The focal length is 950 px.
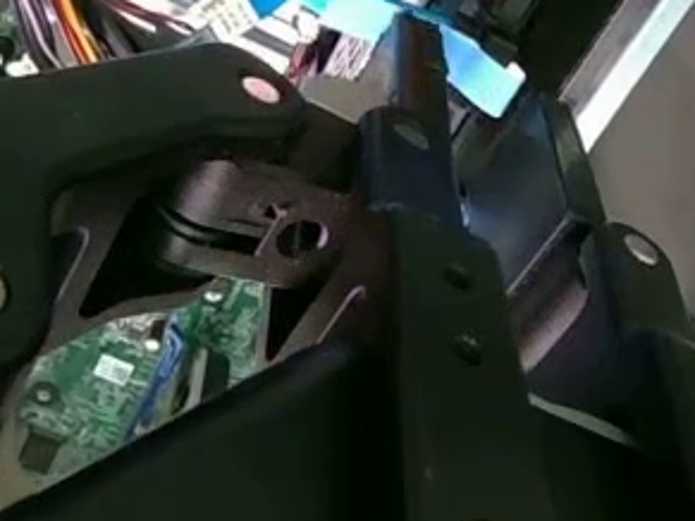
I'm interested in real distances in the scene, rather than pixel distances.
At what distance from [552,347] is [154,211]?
2.03 inches

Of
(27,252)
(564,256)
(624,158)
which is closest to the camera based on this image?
(27,252)

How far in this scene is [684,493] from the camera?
0.270ft

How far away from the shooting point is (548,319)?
0.122m

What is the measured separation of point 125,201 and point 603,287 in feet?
0.185

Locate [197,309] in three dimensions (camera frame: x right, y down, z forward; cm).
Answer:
(-5.6, 1.8, 36.0)

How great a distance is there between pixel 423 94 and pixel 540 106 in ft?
0.103

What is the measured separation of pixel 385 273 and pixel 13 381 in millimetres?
34

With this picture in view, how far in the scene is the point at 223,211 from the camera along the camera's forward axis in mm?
109

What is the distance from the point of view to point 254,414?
0.256ft

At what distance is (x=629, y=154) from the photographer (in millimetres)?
282

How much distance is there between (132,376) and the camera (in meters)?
0.380

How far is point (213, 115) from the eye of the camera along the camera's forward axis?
0.328ft

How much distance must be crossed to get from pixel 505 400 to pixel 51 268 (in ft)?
0.125

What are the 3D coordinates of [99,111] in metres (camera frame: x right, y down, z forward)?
(-0.024, -0.015, 0.092)

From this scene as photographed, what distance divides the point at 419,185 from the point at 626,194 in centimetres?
18.5

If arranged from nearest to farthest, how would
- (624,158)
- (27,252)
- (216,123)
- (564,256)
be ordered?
(27,252), (216,123), (564,256), (624,158)

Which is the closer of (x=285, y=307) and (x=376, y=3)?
(x=285, y=307)

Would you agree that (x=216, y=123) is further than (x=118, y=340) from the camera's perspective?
No

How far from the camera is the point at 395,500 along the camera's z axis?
6.9 centimetres

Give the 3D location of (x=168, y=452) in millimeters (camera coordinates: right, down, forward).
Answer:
(-13, 14, 72)

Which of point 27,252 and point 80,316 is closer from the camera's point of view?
point 27,252

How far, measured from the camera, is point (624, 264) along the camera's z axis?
115 millimetres
